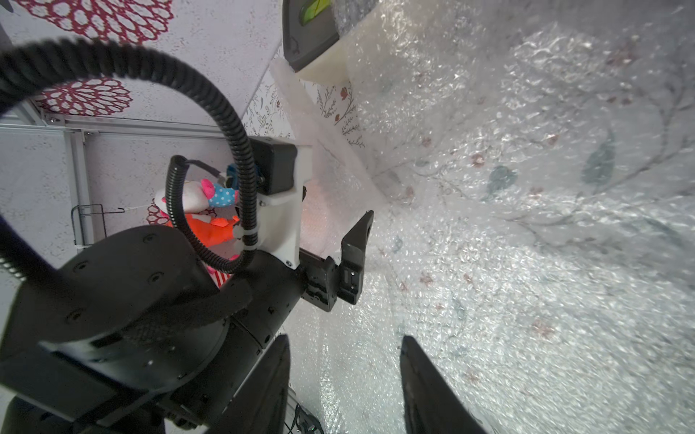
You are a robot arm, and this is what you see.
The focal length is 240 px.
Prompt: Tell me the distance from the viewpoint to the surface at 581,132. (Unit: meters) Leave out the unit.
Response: 0.164

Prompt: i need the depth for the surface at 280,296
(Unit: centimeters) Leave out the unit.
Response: 17.8

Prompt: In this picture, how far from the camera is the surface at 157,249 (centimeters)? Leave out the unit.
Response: 10.4

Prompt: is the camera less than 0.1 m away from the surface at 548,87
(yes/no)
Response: no

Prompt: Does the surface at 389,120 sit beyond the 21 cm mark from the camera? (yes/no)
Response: yes

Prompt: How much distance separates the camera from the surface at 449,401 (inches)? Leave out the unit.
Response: 2.5

